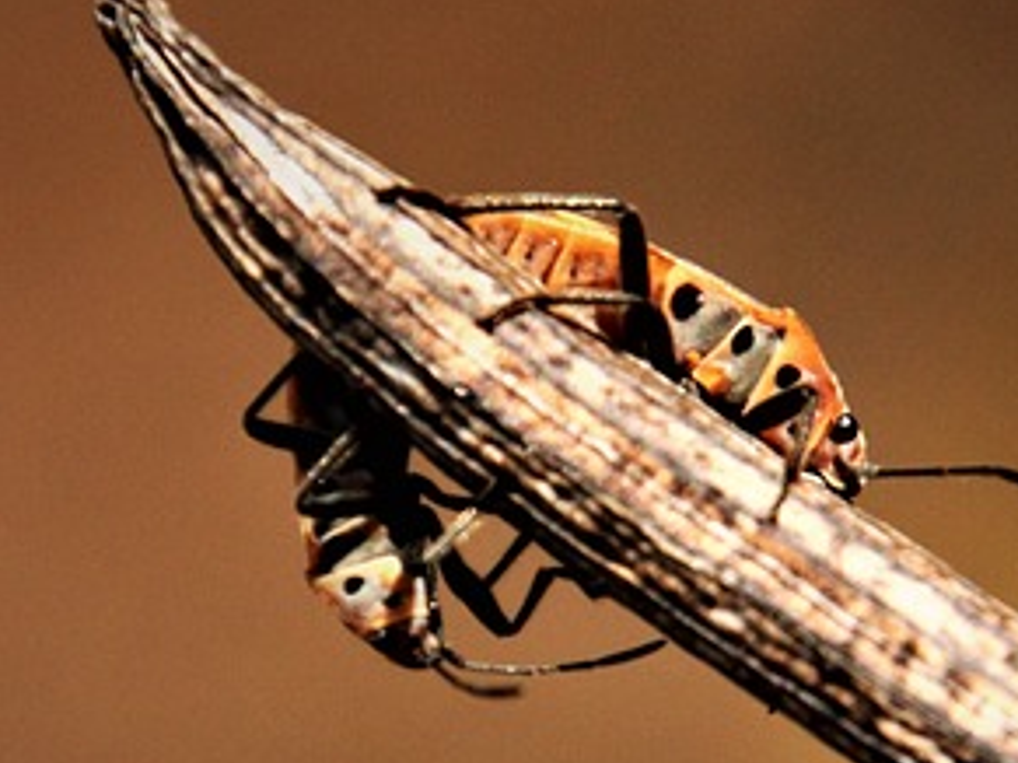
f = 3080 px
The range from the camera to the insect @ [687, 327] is 78 mm.
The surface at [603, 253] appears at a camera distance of 77 mm.
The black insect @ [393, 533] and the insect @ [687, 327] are 10 mm apart.
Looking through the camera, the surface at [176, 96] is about 70 mm away.
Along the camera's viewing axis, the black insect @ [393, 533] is 81 mm out.
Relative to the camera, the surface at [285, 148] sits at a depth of 70 mm.
